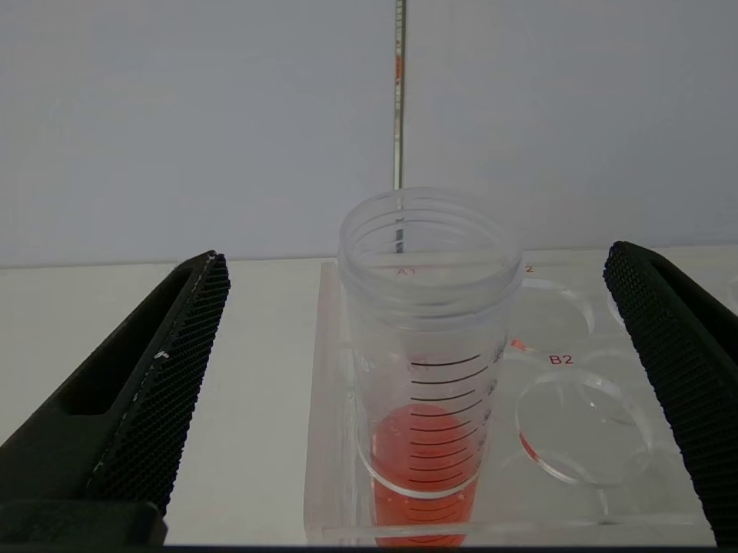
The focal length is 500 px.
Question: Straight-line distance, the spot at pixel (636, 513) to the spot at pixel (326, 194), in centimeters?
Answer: Around 18.4 cm, point to point.

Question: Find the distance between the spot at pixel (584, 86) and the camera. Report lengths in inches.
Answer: The depth is 8.6 in.

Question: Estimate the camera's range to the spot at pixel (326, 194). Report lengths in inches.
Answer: About 9.9 in from the camera.

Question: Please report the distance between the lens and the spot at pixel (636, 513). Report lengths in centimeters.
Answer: Maybe 15.1 cm.

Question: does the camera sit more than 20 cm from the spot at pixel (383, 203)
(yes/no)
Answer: Yes

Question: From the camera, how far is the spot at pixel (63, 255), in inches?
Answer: 10.7 in, roughly.

